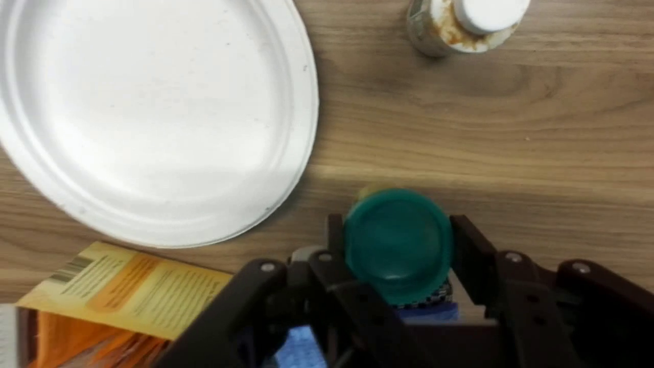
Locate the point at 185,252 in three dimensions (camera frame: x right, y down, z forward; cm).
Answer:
(-11.3, 5.2, 29.5)

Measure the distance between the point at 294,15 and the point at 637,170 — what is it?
255 mm

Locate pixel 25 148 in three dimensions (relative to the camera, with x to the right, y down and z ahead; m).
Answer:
(-0.208, -0.026, 0.257)

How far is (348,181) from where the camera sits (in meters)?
0.272

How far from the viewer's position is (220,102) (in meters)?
0.256

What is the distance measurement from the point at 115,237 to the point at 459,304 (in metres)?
0.278

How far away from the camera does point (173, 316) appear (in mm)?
241

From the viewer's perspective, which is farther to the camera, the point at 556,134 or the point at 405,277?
the point at 556,134

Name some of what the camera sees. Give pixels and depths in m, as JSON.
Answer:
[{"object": "lid", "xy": [400, 248], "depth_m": 0.170}, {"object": "plate", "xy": [158, 117], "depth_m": 0.261}]

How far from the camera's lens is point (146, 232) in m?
0.273

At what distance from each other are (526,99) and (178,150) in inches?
9.53

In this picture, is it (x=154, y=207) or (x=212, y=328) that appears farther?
(x=154, y=207)

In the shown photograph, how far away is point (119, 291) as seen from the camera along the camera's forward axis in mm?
249

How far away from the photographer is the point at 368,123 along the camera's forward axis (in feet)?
0.847

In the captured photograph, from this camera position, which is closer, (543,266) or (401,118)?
(401,118)

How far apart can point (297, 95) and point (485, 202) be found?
0.156 metres

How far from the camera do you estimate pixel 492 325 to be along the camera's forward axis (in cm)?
9.6

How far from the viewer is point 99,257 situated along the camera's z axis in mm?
273
